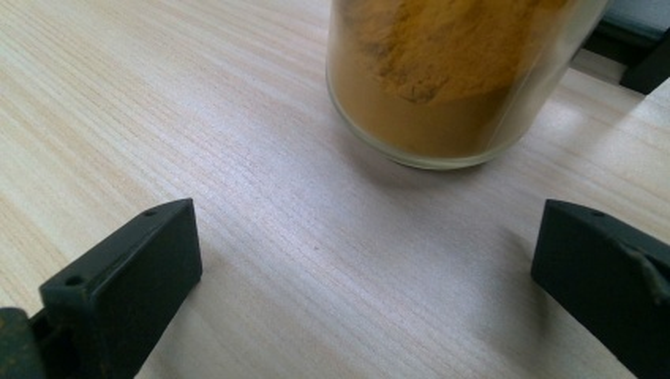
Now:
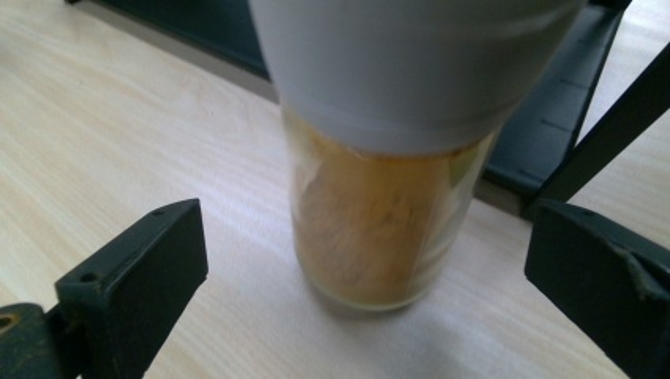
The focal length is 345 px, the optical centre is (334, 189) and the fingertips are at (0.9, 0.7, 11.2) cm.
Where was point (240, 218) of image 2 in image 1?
[253, 70]
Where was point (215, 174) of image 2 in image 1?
[221, 22]
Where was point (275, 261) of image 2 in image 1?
[299, 118]
